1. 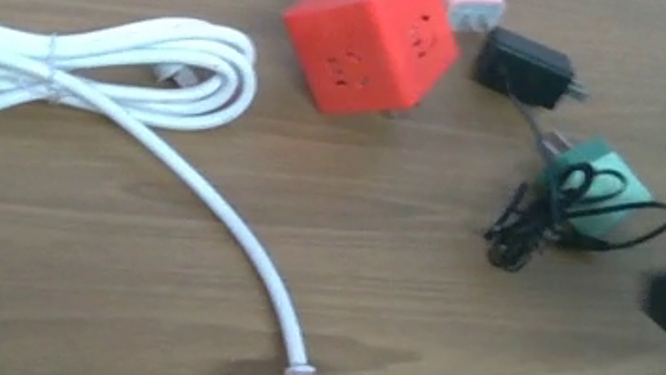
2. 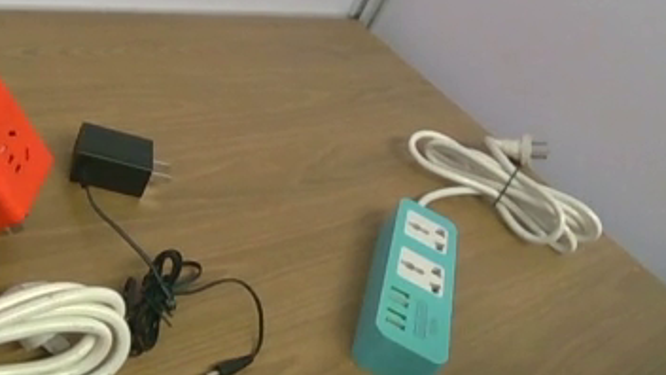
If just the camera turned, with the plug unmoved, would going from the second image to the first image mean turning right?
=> no
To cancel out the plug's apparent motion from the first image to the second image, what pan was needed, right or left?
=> left
